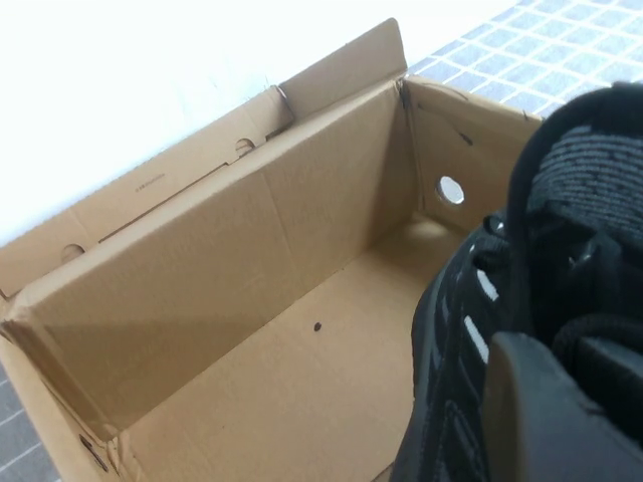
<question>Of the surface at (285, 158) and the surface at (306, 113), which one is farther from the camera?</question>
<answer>the surface at (306, 113)</answer>
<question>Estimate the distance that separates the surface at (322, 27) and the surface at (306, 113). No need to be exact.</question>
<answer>0.09 m</answer>
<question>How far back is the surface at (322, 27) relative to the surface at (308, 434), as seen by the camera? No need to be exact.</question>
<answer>0.22 m</answer>
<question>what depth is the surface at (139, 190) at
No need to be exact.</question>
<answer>0.55 m</answer>
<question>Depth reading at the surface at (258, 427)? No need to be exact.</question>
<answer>0.39 m</answer>
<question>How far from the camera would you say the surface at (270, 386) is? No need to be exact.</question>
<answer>0.41 m</answer>
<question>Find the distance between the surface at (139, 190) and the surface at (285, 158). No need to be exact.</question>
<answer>0.20 m</answer>
